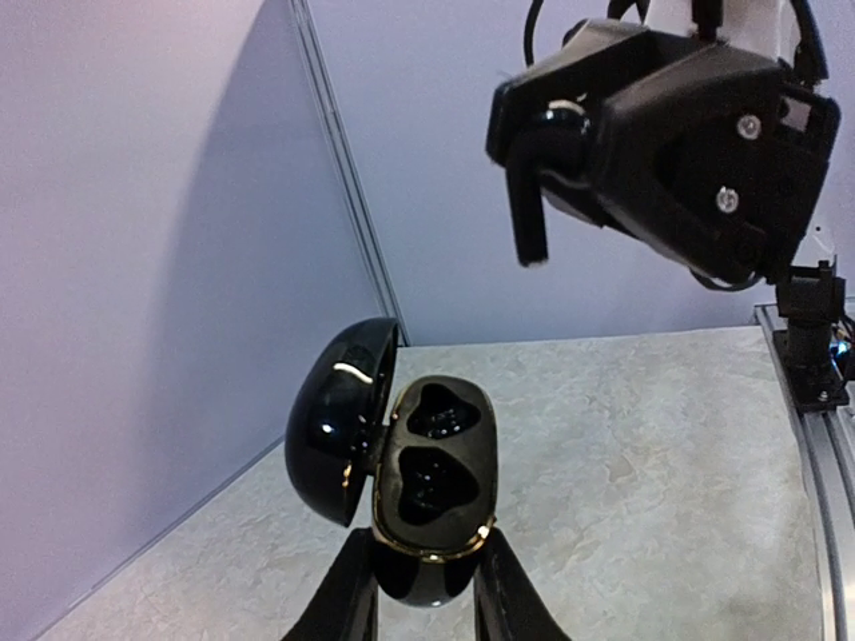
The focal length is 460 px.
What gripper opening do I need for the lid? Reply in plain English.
Maybe 0.017 m.
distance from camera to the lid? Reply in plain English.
Roughly 0.077 m.
